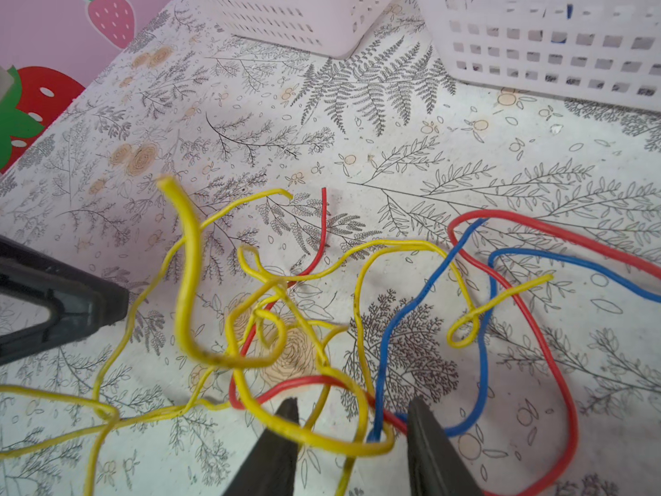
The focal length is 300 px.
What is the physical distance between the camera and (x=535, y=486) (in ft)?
0.362

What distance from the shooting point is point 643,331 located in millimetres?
115

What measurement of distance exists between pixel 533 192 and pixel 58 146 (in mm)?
525

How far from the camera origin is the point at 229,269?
21.4 centimetres

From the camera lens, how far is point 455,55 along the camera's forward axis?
0.179 m

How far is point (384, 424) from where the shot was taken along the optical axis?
118 mm

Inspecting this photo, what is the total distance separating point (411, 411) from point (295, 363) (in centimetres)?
9.4

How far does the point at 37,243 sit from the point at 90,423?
21.3 cm

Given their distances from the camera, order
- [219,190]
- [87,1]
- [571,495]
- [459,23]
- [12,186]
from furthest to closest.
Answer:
[87,1] > [12,186] > [219,190] > [459,23] > [571,495]

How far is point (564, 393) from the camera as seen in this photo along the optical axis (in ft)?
0.386

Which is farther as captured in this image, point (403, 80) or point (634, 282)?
point (403, 80)

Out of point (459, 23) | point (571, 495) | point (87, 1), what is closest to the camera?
point (571, 495)

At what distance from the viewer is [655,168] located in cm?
13.7

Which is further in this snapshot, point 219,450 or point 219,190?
point 219,190

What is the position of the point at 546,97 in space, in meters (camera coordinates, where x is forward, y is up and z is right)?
(0.175, 0.087, 0.134)

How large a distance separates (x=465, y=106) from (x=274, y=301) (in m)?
0.173

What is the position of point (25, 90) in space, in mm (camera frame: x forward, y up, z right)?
(465, 212, -435)

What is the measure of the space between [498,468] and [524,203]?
0.119 metres

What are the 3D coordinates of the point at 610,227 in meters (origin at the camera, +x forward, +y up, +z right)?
(0.135, 0.009, 0.135)

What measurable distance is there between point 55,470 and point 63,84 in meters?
0.523

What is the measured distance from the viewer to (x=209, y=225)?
0.241m

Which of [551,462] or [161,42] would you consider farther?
[161,42]

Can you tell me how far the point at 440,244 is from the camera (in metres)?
0.164
